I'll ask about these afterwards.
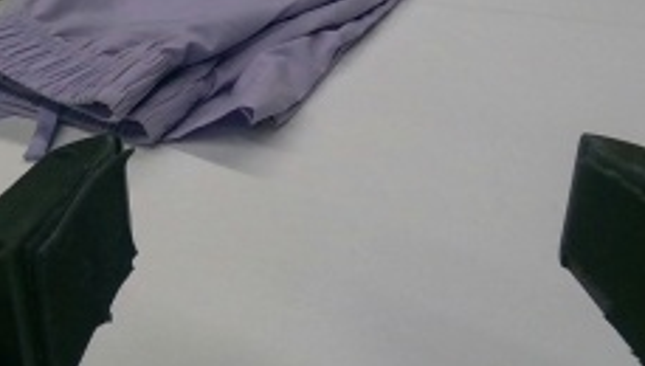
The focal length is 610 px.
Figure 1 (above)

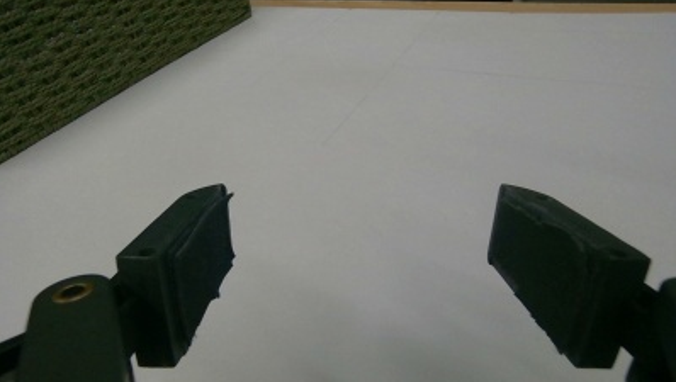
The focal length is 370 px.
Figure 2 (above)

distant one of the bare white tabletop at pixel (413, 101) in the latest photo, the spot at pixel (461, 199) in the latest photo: The bare white tabletop at pixel (413, 101) in the latest photo
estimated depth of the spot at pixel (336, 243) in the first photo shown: 0.226 m
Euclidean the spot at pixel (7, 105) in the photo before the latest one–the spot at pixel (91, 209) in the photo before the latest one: 0.260 m
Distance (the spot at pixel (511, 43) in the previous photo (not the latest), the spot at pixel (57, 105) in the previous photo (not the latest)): 0.236 m
